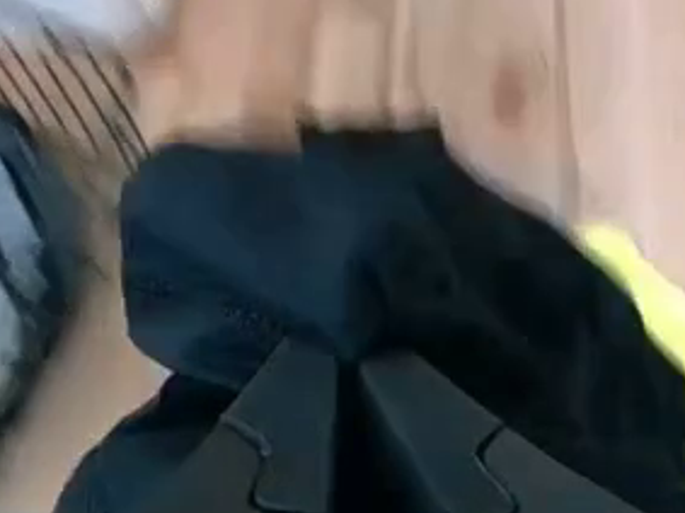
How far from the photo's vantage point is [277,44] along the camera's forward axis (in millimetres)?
481

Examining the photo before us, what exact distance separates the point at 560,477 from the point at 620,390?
29.4 centimetres

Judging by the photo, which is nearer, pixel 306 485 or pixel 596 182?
pixel 306 485

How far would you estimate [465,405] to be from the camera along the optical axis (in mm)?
81

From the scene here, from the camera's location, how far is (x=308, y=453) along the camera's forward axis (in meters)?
0.070

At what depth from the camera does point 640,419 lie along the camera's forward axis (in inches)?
13.42

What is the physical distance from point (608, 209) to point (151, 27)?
28.5 cm

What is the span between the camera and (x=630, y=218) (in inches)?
16.34

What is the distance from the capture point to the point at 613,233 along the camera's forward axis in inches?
16.30

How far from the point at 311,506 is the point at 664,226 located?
388 mm

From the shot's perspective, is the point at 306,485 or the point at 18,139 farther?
the point at 18,139

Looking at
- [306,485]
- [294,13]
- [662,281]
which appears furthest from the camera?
[294,13]

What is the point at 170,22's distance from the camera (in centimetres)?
49.4

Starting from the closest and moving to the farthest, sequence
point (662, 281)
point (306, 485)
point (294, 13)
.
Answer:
1. point (306, 485)
2. point (662, 281)
3. point (294, 13)

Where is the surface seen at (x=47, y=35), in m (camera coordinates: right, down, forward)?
(-0.186, -0.140, 0.473)

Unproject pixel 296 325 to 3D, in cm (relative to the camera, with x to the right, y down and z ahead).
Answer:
(-0.6, 0.9, 10.5)

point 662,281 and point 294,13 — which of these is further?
point 294,13

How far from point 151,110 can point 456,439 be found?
1.446ft

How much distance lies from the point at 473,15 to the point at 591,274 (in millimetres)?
179

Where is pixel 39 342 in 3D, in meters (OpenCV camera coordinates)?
(-0.156, 0.044, 0.390)

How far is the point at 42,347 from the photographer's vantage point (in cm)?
39.6

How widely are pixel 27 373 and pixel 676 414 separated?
0.308 metres

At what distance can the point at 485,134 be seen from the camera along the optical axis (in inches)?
17.39
